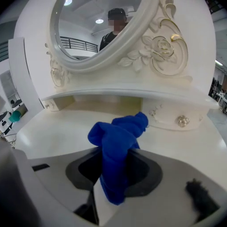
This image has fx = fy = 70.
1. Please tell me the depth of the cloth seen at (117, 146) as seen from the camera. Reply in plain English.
Roughly 8.2 centimetres.
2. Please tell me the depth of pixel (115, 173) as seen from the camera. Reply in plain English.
Roughly 7.4 centimetres.
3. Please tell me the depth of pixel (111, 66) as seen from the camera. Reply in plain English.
Roughly 20.0 centimetres.
